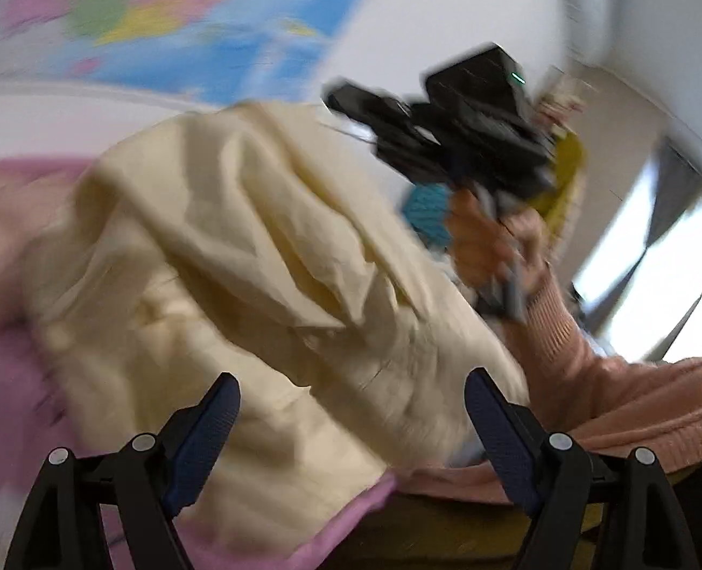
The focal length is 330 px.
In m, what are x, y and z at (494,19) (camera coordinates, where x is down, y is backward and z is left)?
(-0.855, -0.723, -0.467)

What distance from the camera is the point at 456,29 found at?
2.232 feet

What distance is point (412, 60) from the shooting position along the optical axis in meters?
0.682

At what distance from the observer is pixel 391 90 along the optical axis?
2.363ft

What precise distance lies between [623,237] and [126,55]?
2.833 m

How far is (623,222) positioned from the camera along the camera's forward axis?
5.923 ft

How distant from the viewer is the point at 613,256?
1.912 meters

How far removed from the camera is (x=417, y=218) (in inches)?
44.04

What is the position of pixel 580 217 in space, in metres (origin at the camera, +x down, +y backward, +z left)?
(-0.490, -1.950, -1.687)

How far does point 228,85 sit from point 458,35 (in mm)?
687

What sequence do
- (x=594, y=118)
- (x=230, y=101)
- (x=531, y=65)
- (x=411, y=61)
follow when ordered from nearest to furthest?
(x=230, y=101) < (x=411, y=61) < (x=531, y=65) < (x=594, y=118)

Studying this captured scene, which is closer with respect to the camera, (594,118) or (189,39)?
(189,39)

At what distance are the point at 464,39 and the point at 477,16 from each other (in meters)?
0.098

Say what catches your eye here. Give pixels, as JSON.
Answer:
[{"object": "bright window", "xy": [662, 267]}, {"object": "cream garment", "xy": [253, 261]}]

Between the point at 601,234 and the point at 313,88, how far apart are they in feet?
7.719

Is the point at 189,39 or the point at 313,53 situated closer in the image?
the point at 189,39

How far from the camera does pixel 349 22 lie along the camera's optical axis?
499 mm

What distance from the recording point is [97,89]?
286 millimetres
